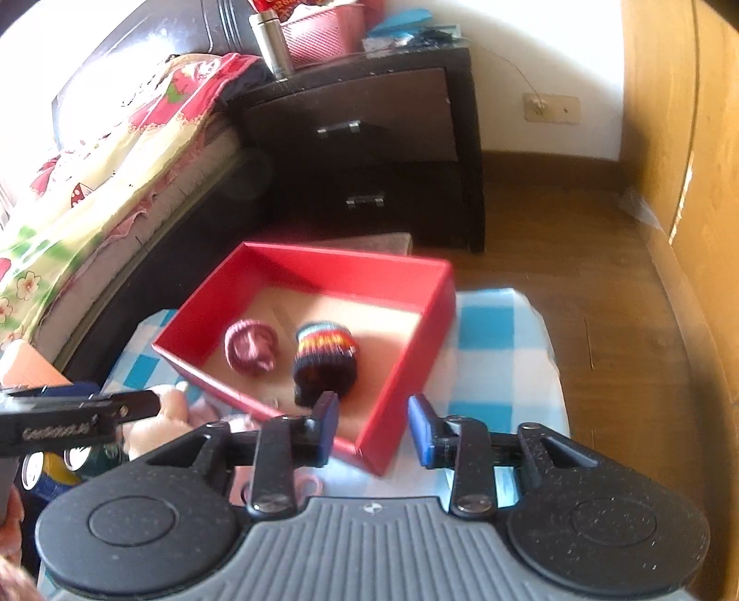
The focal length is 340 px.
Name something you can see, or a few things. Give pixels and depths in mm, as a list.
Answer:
- striped knit (325, 358): 289 mm
- blue-and-white checked cloth (499, 370): 290 mm
- pink knit (251, 347): 328 mm

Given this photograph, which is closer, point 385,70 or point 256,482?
point 256,482

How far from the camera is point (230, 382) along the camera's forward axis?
35.8 centimetres

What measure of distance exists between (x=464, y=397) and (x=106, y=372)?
0.534m

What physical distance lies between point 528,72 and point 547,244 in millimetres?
511

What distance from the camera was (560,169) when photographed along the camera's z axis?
885 millimetres

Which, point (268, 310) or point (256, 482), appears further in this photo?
point (268, 310)

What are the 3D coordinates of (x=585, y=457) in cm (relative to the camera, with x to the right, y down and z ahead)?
(5.2, 3.3, 6.7)

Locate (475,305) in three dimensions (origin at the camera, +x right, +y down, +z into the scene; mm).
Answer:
(107, -16, 347)

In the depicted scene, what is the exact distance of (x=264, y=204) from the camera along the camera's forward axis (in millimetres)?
838

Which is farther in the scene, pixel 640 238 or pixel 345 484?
pixel 640 238

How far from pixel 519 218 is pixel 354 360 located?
2.505ft

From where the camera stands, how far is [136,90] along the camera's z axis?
0.745 meters

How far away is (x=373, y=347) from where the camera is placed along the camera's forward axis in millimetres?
347

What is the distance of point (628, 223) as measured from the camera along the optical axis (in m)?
0.754

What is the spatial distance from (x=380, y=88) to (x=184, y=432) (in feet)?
2.048

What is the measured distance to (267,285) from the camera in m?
0.458

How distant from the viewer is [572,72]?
0.651 metres
